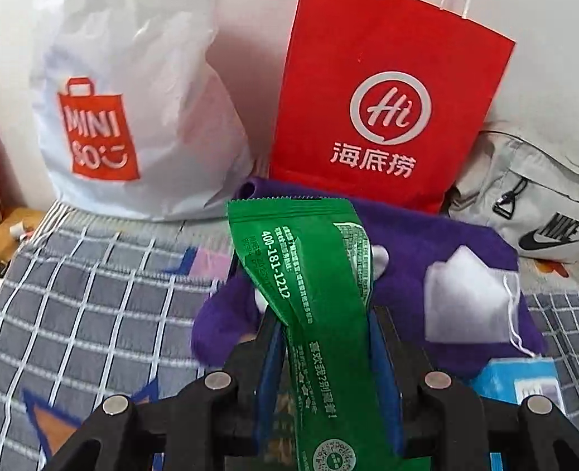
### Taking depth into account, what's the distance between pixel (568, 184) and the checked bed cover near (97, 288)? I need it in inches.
roughly 23.6 inches

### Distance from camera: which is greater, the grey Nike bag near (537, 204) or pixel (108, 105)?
the grey Nike bag near (537, 204)

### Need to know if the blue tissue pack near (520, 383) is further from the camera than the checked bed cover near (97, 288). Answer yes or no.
no

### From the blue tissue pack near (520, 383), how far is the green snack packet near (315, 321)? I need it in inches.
roughly 9.6 inches

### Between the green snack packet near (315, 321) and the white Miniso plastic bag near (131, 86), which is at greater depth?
the white Miniso plastic bag

